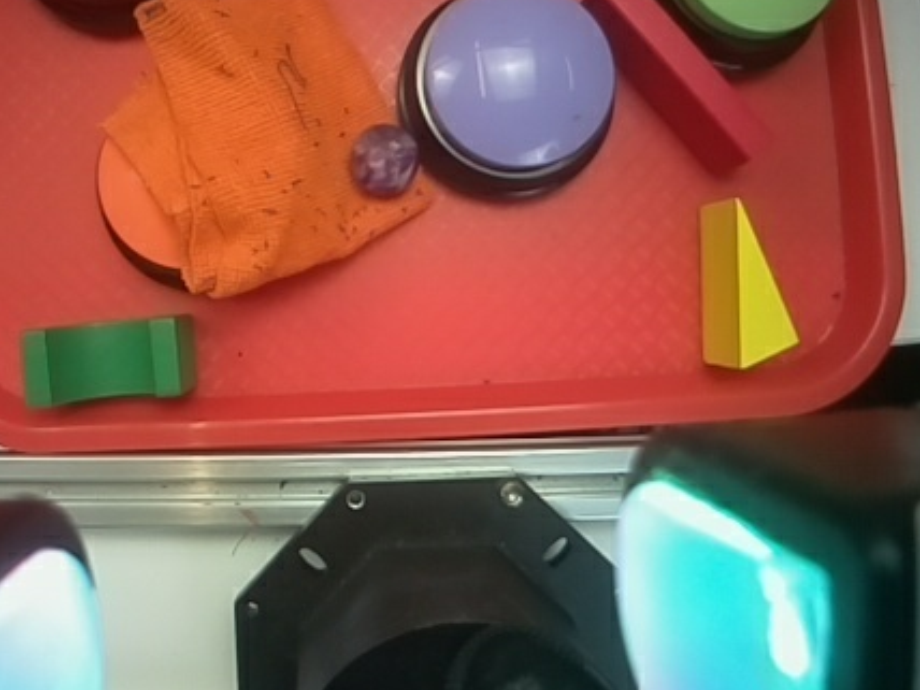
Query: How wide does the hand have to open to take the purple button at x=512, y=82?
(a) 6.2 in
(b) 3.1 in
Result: b
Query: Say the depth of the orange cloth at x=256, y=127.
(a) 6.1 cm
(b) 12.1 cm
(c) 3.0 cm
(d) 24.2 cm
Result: d
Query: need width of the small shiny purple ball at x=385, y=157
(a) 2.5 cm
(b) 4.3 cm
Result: a
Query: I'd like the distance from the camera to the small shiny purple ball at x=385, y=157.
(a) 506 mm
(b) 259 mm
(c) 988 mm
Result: b
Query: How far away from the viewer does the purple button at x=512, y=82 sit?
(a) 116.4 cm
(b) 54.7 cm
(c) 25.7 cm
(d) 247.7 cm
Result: c
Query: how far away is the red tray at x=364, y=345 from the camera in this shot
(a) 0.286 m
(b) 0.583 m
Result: a
